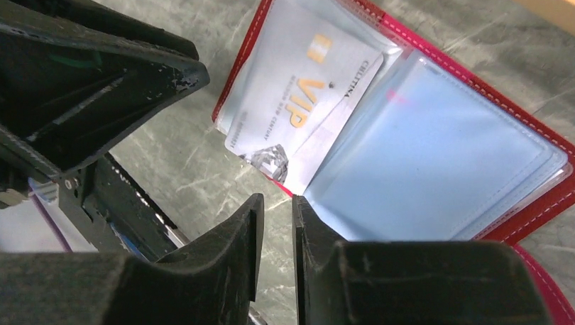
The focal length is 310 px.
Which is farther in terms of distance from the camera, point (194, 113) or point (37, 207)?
point (37, 207)

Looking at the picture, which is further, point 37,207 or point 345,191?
point 37,207

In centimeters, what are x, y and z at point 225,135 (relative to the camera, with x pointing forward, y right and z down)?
(19.9, -4.0, -1.8)

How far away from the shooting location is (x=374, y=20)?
0.132 m

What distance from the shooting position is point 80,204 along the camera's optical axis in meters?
0.320

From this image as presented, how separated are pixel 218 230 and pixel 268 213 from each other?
10.0 cm

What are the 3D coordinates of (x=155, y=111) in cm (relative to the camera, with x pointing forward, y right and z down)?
(14.8, -6.4, -2.5)

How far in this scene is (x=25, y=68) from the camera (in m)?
0.108

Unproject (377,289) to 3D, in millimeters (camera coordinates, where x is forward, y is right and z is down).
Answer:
(31, 9, 13)

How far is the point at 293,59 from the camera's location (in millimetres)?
146

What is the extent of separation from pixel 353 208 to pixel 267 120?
0.064m

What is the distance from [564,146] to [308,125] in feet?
0.334

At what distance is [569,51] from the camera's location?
0.344ft

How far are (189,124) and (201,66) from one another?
7.4 centimetres

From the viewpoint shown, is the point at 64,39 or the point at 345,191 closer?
the point at 64,39

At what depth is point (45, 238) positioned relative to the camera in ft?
1.359

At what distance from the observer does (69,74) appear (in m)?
0.118

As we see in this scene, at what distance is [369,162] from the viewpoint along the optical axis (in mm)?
145

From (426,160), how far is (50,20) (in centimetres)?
15.0

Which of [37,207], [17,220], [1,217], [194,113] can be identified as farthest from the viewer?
[1,217]

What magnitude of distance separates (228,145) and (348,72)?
0.265 feet

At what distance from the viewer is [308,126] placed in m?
0.154

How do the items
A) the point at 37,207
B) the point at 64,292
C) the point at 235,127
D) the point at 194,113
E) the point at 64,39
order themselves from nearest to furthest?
the point at 64,292
the point at 64,39
the point at 235,127
the point at 194,113
the point at 37,207
